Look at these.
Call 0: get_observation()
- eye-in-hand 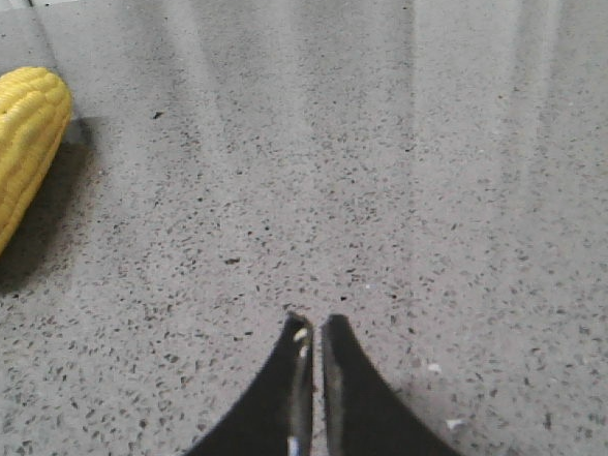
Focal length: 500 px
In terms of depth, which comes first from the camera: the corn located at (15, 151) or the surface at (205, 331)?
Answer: the surface at (205, 331)
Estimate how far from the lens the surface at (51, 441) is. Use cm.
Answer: 15.1 centimetres
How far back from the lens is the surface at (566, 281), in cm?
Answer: 17.3 centimetres
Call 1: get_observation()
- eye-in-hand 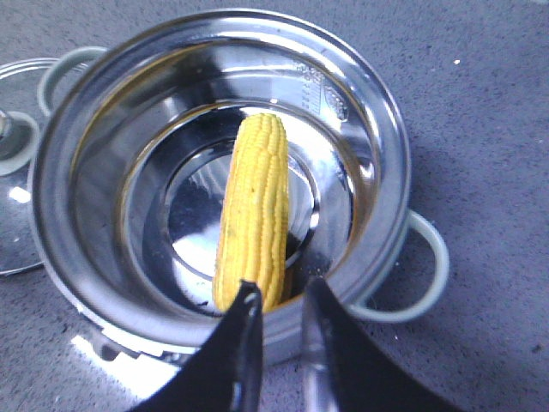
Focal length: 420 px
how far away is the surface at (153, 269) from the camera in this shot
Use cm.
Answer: 32.7 centimetres
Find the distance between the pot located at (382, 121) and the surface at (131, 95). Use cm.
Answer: 18.3 centimetres
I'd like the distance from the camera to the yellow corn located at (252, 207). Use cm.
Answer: 27.7 centimetres
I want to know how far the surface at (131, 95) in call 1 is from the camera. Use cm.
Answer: 31.3 centimetres
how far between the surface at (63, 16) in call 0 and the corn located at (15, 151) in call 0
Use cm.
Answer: 39.0 centimetres
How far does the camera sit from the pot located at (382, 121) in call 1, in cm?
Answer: 26.6 centimetres
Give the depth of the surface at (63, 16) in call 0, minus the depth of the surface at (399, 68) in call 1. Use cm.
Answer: 10.0 centimetres
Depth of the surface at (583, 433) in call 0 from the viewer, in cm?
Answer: 13.3 centimetres
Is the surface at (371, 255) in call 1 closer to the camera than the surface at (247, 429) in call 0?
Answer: no
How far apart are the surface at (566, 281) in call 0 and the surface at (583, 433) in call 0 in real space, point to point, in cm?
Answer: 5.6 centimetres
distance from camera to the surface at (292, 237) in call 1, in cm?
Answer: 35.2 centimetres
